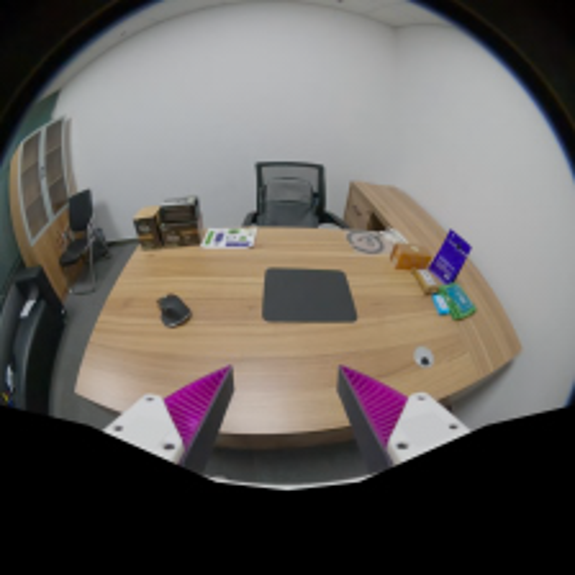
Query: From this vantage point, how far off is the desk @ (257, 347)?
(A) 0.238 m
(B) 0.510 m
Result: (B)
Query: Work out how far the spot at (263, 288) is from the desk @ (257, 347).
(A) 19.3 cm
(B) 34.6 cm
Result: (A)
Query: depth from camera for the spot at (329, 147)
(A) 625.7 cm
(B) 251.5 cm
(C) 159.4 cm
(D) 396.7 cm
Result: (C)
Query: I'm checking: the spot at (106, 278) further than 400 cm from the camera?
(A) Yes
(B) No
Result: (B)
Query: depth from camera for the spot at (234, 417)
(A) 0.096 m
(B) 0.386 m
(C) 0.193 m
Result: (B)
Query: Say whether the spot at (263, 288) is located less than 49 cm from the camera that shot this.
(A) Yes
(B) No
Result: (B)
